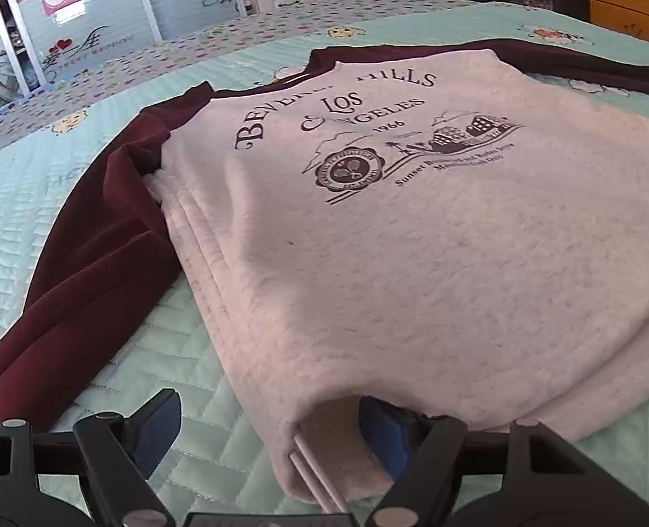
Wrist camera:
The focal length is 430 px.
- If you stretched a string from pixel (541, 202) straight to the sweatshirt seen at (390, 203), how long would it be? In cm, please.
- About 9.4 cm.
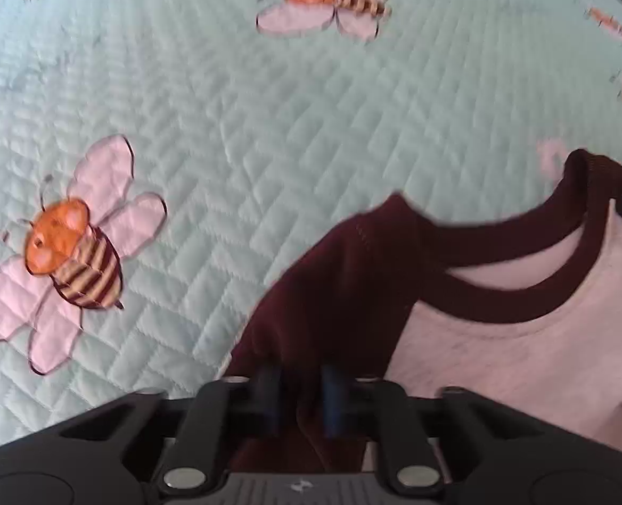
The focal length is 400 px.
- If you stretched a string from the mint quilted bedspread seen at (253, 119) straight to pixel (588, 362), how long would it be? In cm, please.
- About 24.5 cm.
